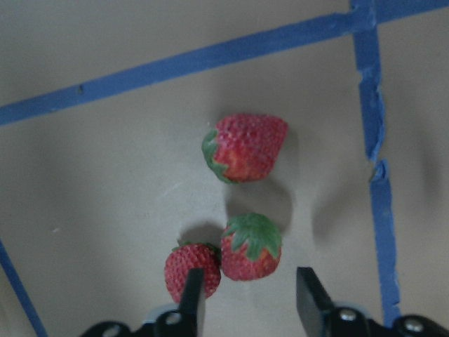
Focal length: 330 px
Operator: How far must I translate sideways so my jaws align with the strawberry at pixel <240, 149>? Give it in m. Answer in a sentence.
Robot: The horizontal offset in the image from the tool tip to the strawberry at pixel <240, 149> is 0.006 m left.
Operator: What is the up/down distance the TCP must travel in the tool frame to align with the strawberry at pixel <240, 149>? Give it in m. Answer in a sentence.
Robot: According to the wrist camera, the strawberry at pixel <240, 149> sits relative to the claw's center line at 0.069 m up.
